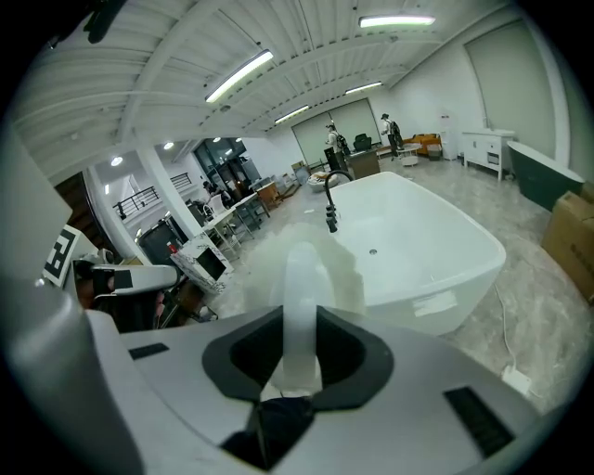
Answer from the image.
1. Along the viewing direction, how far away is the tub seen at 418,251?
86.7 centimetres
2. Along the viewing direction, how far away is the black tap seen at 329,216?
83.4 centimetres
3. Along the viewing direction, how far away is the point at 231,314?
135.0 centimetres
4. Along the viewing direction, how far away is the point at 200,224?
233.6 centimetres
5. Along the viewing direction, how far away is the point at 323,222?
221.1 centimetres
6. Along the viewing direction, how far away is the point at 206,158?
587.5 centimetres
